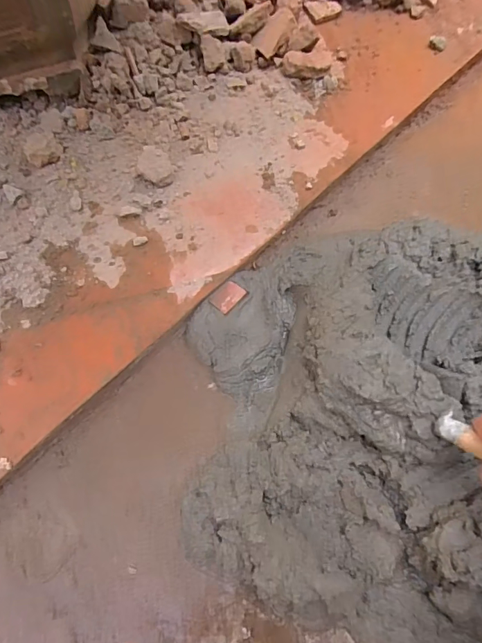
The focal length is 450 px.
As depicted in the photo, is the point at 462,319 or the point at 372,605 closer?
the point at 372,605

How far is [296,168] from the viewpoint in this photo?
0.817 metres

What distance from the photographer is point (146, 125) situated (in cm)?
87.9

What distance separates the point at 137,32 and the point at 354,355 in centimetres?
81.8

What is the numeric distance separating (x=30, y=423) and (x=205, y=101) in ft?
2.310

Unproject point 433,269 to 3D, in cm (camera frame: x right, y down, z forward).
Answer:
(26.3, -7.1, 61.4)

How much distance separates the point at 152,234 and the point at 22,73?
1.407 ft

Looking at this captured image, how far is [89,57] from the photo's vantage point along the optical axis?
2.931ft

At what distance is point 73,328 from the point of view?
66.2 centimetres

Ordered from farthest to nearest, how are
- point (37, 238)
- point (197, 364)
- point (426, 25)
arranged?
point (426, 25) → point (37, 238) → point (197, 364)

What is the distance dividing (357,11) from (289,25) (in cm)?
23.1

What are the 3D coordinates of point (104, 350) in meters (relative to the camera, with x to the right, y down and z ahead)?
(-0.197, 0.042, 0.648)

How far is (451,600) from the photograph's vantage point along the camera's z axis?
47.4 centimetres

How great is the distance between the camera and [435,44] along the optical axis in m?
0.986

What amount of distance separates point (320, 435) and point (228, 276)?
285 millimetres

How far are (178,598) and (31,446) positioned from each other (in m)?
0.263

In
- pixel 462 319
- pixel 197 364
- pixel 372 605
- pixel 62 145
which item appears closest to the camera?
pixel 372 605

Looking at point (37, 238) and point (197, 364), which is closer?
point (197, 364)

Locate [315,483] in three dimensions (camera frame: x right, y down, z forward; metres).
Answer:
(0.089, 0.194, 0.538)

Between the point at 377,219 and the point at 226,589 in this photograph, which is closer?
the point at 226,589

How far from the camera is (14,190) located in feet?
2.652

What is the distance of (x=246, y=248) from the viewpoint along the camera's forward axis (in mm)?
728

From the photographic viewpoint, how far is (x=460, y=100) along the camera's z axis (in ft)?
3.207
